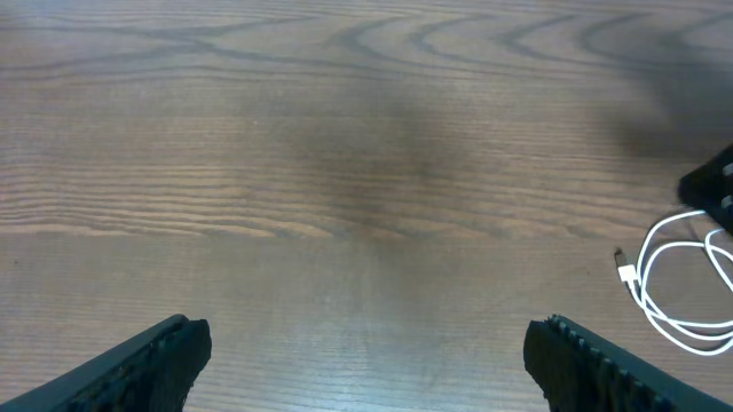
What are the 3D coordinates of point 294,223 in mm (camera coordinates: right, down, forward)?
(-78, 18, 393)

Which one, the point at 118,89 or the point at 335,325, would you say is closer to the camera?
the point at 335,325

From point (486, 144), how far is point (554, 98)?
102mm

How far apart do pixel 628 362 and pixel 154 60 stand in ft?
1.82

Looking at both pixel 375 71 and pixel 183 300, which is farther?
pixel 375 71

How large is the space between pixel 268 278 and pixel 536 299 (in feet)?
0.87

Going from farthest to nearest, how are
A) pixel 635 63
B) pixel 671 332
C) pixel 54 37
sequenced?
pixel 54 37
pixel 635 63
pixel 671 332

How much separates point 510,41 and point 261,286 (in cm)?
40.7

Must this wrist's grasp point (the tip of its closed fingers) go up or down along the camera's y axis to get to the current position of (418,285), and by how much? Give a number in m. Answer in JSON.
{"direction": "down", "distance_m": 0.045}

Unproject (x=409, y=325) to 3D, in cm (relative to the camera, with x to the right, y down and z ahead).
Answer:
(3.9, 11.5, 35.8)

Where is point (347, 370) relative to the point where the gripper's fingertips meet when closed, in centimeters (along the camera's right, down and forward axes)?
(-1.9, 12.0, 25.2)

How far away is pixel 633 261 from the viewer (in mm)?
368

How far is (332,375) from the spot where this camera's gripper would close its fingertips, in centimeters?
28.2

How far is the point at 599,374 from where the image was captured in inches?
2.71

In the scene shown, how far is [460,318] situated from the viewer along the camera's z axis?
358 millimetres

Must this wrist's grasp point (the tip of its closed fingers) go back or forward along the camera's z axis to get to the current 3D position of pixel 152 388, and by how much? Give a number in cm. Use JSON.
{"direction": "back", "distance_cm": 2.2}

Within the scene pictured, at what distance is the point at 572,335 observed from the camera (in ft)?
0.27

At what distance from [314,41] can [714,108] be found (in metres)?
0.47

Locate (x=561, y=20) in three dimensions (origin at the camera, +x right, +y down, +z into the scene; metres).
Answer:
(0.240, -0.233, 0.461)

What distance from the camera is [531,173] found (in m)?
0.40

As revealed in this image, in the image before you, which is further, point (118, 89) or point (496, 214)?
point (118, 89)

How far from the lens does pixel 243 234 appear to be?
1.284 ft

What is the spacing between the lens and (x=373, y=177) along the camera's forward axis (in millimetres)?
406

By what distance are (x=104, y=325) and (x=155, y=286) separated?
59 mm

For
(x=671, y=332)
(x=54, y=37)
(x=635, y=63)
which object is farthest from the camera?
(x=54, y=37)

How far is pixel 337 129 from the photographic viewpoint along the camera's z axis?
0.42 meters

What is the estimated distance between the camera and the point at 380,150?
0.42 metres
